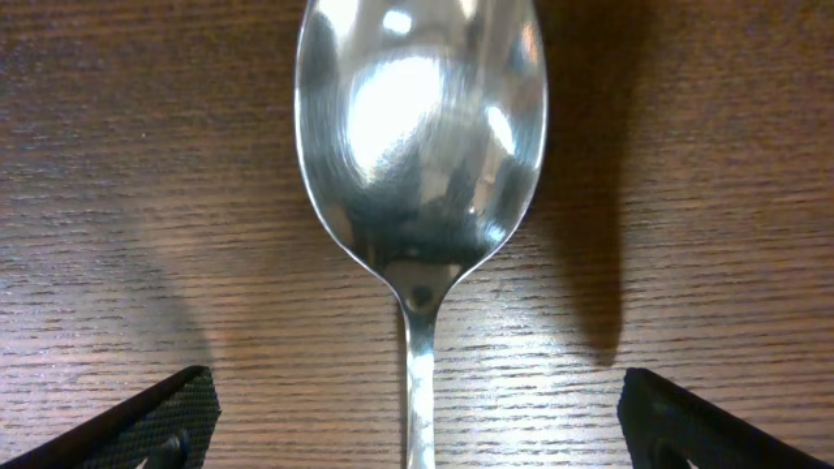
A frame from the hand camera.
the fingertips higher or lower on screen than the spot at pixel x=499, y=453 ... higher
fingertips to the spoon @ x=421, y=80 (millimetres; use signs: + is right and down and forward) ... (+2, -65, +1)
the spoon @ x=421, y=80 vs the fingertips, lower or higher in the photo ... higher
